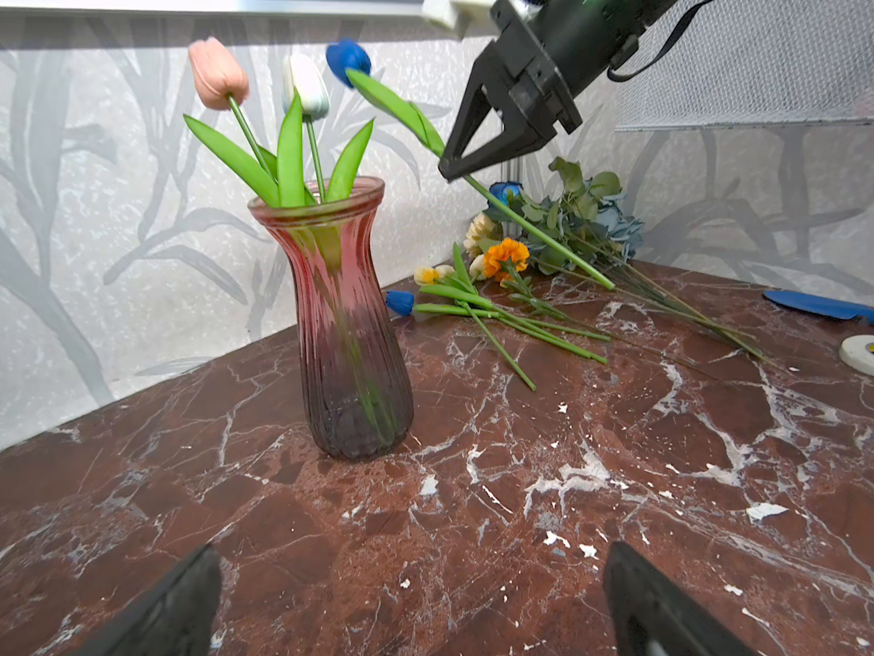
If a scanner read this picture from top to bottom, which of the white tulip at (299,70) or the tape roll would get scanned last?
the tape roll
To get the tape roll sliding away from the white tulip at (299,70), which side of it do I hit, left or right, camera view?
left
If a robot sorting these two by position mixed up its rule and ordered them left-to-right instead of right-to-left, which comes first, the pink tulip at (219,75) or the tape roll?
the pink tulip
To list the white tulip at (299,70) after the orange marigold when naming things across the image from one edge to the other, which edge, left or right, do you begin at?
right
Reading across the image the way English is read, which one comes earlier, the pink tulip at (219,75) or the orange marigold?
the pink tulip
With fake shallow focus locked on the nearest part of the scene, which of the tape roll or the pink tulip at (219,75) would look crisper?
the pink tulip
